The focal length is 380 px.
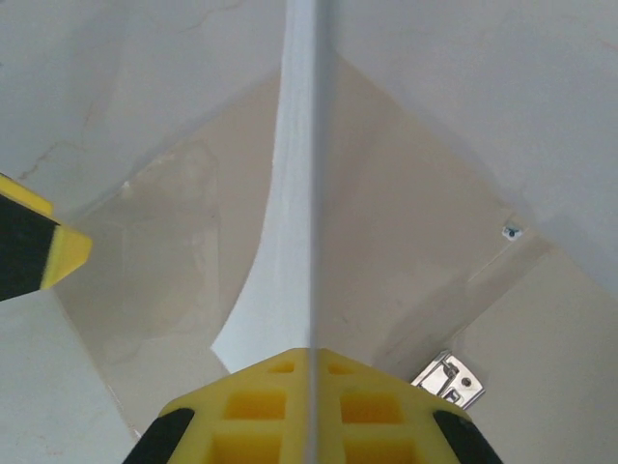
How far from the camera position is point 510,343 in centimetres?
25.1

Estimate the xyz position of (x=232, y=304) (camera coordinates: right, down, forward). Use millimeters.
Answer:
(-55, 53, 277)

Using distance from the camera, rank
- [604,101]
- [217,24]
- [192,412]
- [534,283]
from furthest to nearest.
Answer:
[217,24] → [604,101] → [534,283] → [192,412]

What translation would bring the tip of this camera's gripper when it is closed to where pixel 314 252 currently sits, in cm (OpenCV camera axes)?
(0.4, -1.8, 18.8)

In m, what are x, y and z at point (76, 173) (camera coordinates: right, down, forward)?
(-0.198, -0.050, 0.324)

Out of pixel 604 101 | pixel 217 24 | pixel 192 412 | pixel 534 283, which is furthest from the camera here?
pixel 217 24

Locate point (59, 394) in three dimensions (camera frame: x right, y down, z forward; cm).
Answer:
(-17.9, 11.7, 27.1)

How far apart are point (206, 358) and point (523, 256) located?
0.774 ft

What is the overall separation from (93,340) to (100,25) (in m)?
0.304

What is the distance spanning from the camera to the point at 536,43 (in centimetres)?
31.7

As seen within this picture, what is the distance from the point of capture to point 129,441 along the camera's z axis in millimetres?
257

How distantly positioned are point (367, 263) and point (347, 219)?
36mm

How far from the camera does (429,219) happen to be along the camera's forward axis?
28.1cm

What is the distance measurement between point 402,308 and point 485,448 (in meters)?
0.215

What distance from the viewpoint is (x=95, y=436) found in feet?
0.855

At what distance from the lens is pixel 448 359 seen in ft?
0.825

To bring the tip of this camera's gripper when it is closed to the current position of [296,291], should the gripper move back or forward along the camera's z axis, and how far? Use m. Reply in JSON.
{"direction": "forward", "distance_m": 0.182}

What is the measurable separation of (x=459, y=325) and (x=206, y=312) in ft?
0.586

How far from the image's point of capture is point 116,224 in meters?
0.305

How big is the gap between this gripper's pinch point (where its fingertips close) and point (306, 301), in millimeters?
179

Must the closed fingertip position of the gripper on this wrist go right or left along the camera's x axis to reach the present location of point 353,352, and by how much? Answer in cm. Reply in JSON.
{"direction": "right", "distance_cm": 3.1}

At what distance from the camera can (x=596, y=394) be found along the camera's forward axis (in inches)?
9.35

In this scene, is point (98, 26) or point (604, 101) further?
point (98, 26)

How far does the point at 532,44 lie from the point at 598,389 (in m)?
0.269

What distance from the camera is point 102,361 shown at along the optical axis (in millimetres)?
275

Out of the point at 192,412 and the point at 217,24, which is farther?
the point at 217,24

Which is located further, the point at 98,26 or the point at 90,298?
the point at 98,26
